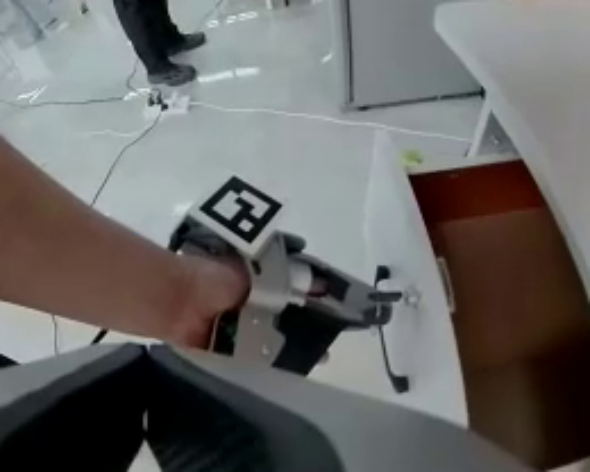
(1) From where this photo was taken, how far away is point x=23, y=132?
Solution: Roughly 4.9 feet.
(2) Now find how far point x=19, y=98 is from point x=180, y=3.
Solution: Estimated: 4.7 feet.
(3) Depth of point x=19, y=98 from the viewer?
Solution: Looks like 5.7 feet.
(4) is point x=44, y=343 further away than 5 feet from cam
Yes or no?
Solution: no
(5) What depth would a depth sensor at the camera report for point x=64, y=71?
Solution: I'd estimate 6.0 feet.
